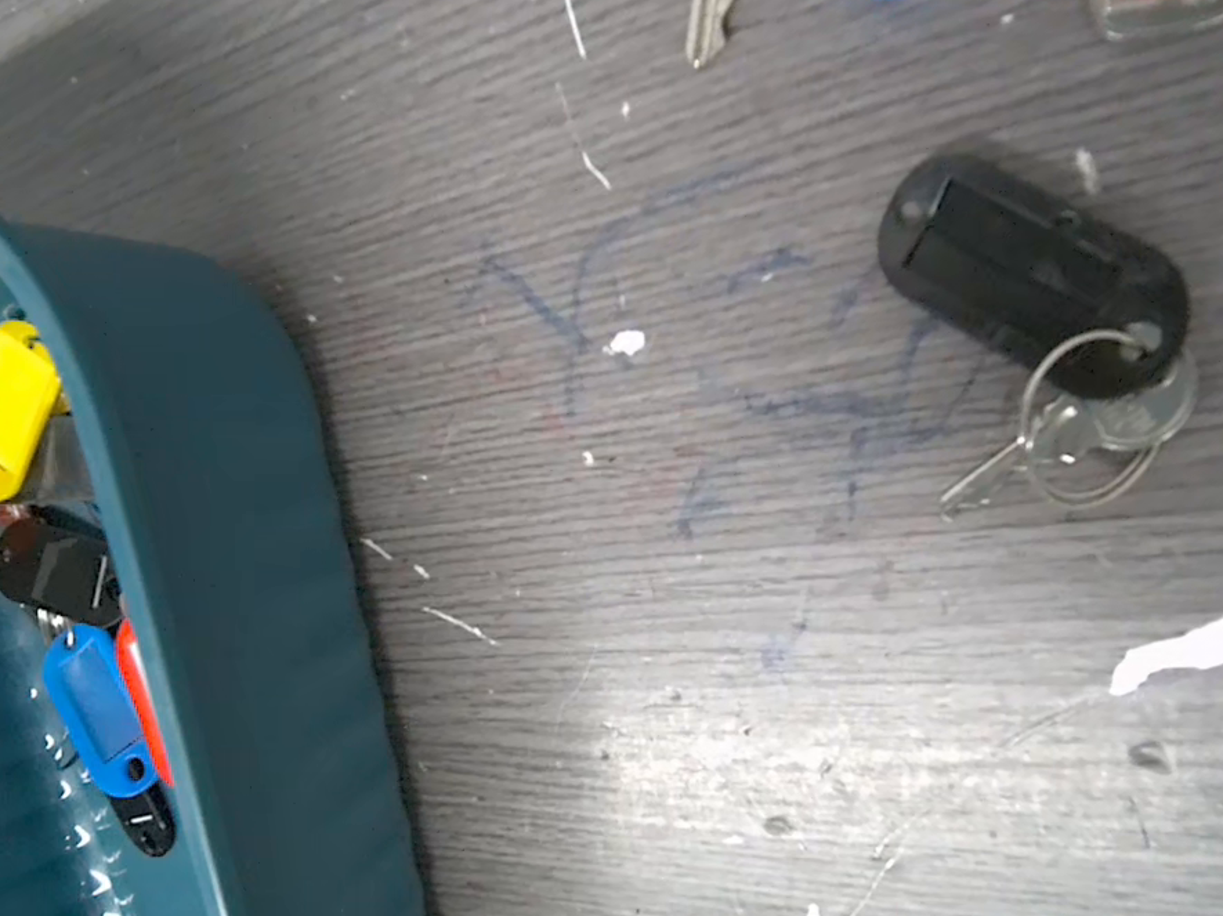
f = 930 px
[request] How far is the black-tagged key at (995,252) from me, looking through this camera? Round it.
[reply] Looks like 14 centimeters.
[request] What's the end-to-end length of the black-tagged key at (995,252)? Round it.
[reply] Approximately 5 centimeters.
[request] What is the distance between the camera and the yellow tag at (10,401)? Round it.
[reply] Looks like 24 centimeters.
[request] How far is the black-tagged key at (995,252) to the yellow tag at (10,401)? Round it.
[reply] 24 centimeters
